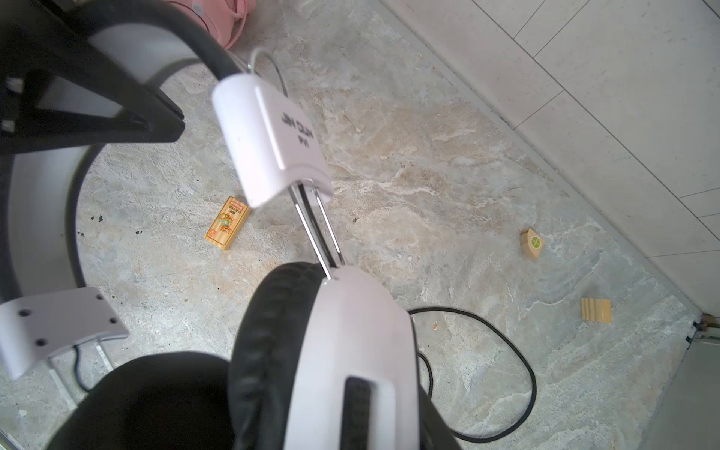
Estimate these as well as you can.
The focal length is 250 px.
Input: Where does the pink headphones lie, in inches, relative to the point between the gripper's closed fingertips? Use camera axes x right, y forward, z up.
Output: -6.1, 8.3, 12.1
